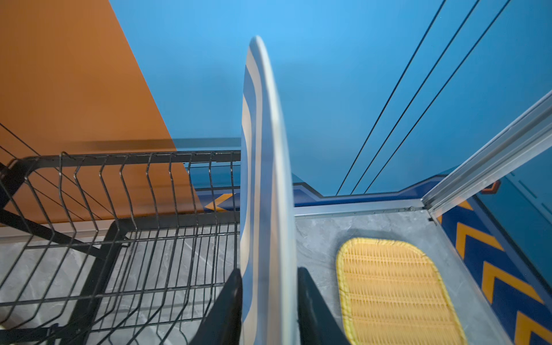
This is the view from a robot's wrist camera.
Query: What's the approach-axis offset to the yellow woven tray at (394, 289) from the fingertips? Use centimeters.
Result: ~17.5 centimeters
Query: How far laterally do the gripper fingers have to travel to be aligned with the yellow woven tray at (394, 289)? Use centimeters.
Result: right by 23.7 centimeters
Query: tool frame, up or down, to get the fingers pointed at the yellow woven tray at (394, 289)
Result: down
